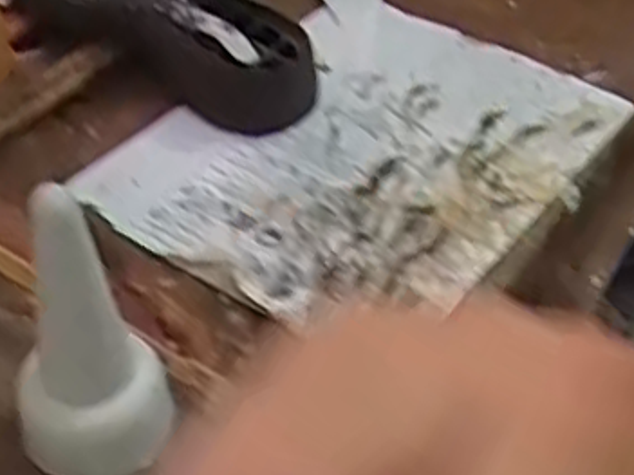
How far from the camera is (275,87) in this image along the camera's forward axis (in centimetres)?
66.8

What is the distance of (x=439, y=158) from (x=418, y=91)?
0.071 meters

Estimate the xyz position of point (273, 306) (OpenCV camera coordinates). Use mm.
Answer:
(-23, 37, 572)

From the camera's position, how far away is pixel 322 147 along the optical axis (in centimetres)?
67.2

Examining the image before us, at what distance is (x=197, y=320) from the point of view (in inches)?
22.37

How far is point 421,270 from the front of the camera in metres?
0.586

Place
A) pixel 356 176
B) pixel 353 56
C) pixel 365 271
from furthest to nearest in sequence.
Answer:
pixel 353 56, pixel 356 176, pixel 365 271

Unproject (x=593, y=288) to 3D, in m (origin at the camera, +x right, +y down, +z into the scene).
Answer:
(0.184, 0.034, 0.708)

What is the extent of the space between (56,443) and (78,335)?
69 mm

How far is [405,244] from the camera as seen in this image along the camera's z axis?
60.4 cm

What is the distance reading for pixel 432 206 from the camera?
0.627 m

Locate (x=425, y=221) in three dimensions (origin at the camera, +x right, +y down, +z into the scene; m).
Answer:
(0.063, -0.010, 0.619)

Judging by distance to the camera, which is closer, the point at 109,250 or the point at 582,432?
the point at 582,432

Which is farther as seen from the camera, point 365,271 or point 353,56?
point 353,56

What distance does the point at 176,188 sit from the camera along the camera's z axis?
2.095 ft

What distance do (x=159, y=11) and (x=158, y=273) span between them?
214 millimetres

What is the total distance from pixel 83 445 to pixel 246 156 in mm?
238

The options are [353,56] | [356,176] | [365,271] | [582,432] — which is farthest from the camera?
[353,56]

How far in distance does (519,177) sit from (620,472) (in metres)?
0.521

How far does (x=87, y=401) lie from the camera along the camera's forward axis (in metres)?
0.475

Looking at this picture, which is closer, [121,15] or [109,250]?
[109,250]

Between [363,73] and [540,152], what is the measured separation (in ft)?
0.471

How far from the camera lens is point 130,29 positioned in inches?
27.15
